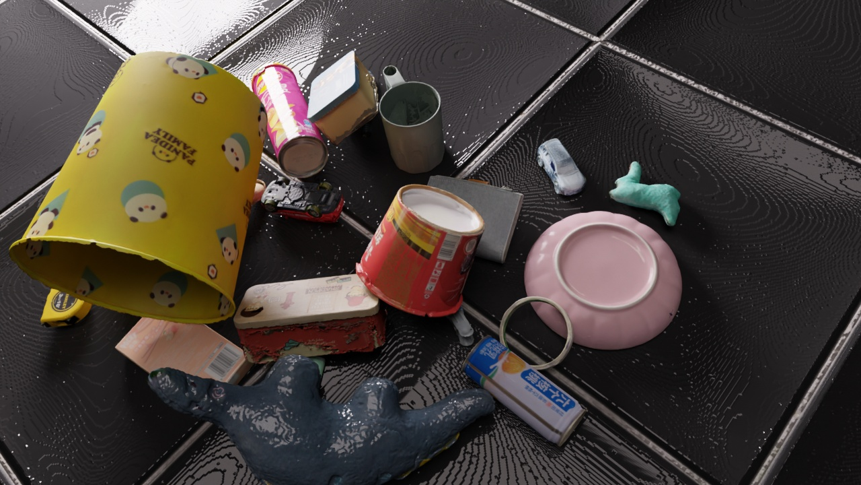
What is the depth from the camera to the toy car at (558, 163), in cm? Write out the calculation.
Edges: (543, 142), (577, 194)
Physical size parallel to the image plane ≈ 8.5 cm
Apparent size = sqrt((577 - 543)^2 + (194 - 142)^2) = 62 px
Focal length ≈ 620 px
Distance = focal length * physical size / apparent size = 620 * 8.5 / 62 = 85.0 cm
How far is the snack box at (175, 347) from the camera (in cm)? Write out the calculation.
Edges: (115, 346), (251, 363)
Physical size parallel to the image plane ≈ 16.9 cm
Apparent size = sqrt((251 - 115)^2 + (363 - 346)^2) = 137 px
Distance = focal length * physical size / apparent size = 620 * 16.9 / 137 = 76.5 cm
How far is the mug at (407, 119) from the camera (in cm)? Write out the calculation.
Edges: (395, 66), (404, 171)
Physical size parallel to the image plane ≈ 15.0 cm
Apparent size = sqrt((404 - 395)^2 + (171 - 66)^2) = 105 px
Distance = focal length * physical size / apparent size = 620 * 15.0 / 105 = 88.6 cm
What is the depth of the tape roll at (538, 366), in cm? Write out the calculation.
Edges: (506, 309), (567, 355)
Physical size parallel to the image plane ≈ 8.9 cm
Apparent size = sqrt((567 - 506)^2 + (355 - 309)^2) = 76 px
Distance = focal length * physical size / apparent size = 620 * 8.9 / 76 = 72.6 cm
